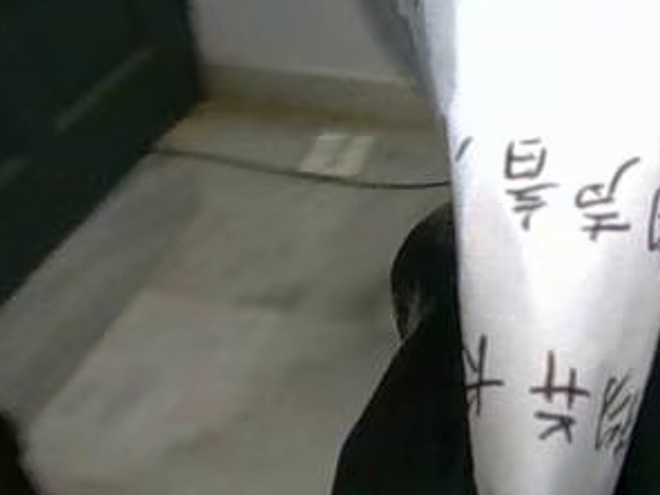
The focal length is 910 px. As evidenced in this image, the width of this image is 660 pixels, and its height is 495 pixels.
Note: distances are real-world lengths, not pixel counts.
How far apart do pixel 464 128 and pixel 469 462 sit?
0.022 metres

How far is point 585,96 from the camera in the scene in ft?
0.180

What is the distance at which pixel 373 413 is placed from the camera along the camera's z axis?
2.68 inches

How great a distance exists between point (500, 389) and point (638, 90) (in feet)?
0.068

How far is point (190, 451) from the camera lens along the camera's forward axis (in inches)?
39.87

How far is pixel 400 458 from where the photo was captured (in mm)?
63

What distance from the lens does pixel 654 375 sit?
0.207 feet

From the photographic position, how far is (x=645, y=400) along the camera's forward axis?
0.062m

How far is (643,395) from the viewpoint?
6.2cm

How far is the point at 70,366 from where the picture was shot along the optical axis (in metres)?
1.130

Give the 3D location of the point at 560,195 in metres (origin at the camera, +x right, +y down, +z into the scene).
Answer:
(0.014, -0.003, 0.055)

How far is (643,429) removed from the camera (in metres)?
0.061

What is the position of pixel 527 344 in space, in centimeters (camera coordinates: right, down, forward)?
(1.2, 0.6, 5.6)

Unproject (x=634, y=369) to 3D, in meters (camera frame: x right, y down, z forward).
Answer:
(0.020, 0.008, 0.057)

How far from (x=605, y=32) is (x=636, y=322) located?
0.061 ft
